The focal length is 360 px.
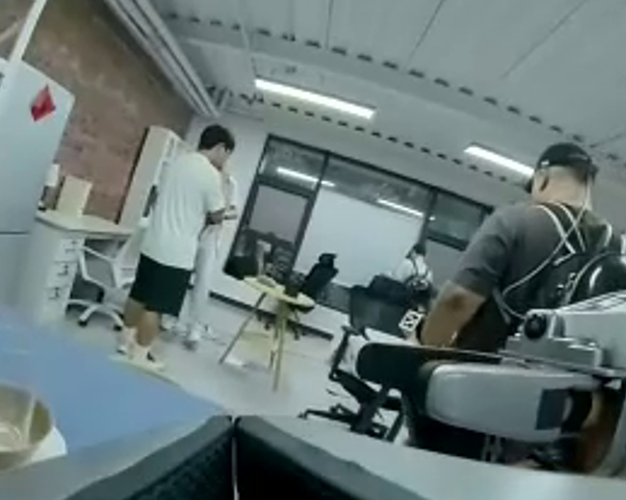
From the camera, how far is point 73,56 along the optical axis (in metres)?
2.14

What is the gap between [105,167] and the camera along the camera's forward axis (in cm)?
310.1

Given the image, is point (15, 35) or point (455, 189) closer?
point (15, 35)

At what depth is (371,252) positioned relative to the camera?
495.3cm

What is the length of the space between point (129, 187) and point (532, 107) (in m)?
4.08

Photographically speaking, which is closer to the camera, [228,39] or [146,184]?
[228,39]

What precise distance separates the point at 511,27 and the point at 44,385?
9.656ft

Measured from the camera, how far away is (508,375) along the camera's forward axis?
0.506 ft

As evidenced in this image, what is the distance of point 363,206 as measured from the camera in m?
4.91

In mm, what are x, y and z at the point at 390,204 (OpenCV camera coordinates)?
(1032, -603, 4917)

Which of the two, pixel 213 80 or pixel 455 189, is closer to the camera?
pixel 213 80

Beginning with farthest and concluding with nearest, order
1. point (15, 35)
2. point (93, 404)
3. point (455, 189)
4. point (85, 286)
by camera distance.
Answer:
1. point (455, 189)
2. point (85, 286)
3. point (15, 35)
4. point (93, 404)

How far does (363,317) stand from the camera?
8.102ft

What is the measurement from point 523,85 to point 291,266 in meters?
3.36

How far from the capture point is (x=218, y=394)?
2.29 metres

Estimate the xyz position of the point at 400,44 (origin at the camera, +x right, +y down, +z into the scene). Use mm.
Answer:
(749, -1623, 2746)

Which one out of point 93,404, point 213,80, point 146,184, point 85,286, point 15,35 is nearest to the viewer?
point 93,404

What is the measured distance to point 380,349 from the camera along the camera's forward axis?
21.4cm

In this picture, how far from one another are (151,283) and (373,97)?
10.063 ft

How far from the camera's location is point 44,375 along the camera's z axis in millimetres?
415

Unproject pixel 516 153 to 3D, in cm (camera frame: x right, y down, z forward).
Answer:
(216.5, -98.7, 371.9)

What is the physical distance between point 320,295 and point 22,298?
3.65m

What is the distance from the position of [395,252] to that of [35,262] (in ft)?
13.72
